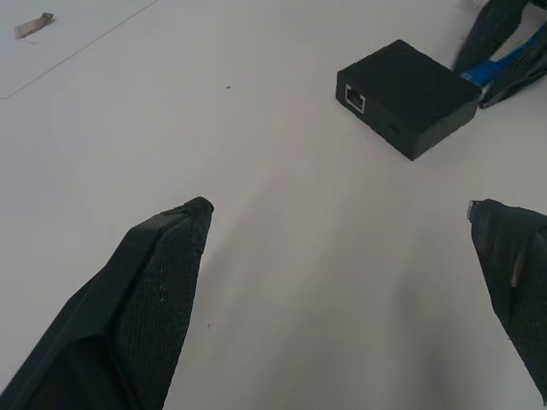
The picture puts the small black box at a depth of 18.5 centimeters.
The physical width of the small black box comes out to 6.0 centimeters.
